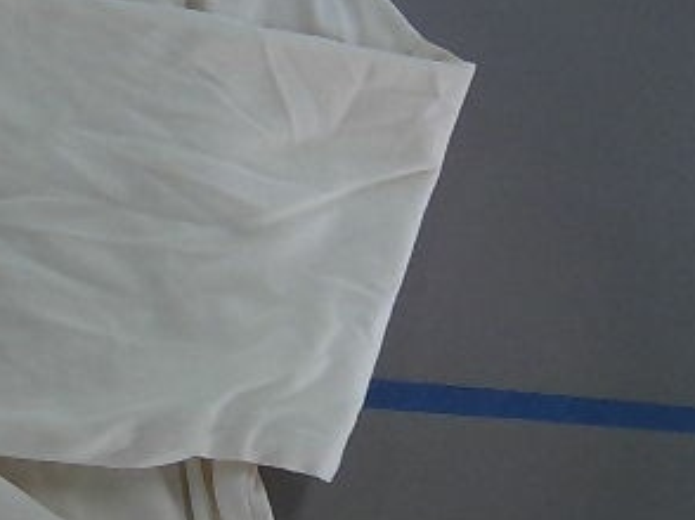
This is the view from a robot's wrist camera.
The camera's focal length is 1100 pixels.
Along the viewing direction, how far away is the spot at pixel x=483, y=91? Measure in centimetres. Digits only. 40.6
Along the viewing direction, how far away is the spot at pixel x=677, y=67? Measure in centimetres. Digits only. 46.0
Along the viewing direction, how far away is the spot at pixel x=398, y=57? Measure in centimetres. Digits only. 36.9
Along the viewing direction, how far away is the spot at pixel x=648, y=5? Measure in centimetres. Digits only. 46.2
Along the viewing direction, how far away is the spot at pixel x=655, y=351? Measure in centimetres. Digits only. 41.0
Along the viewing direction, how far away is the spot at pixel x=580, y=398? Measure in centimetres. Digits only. 38.7
